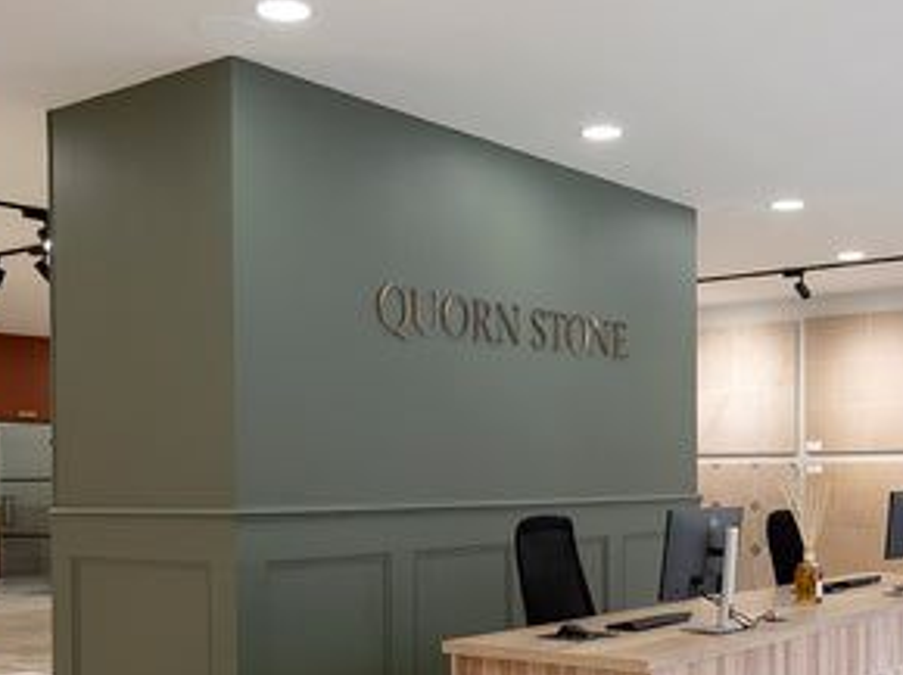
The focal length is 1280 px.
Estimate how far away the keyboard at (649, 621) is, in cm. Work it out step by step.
Edges: (608, 629), (692, 614)
Actual span ~ 29.5 cm
Span in the image = sqrt((692 - 608)**2 + (629 - 614)**2) = 85 px
Depth = focal length * actual span / span in the image = 1280 * 29.5 / 85 = 444.2 cm
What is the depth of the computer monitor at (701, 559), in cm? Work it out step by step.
Edges: (699, 505), (699, 597)
Actual span ~ 32.3 cm
Span in the image = 597 - 505 = 92 px
Depth = focal length * actual span / span in the image = 1280 * 32.3 / 92 = 449.4 cm
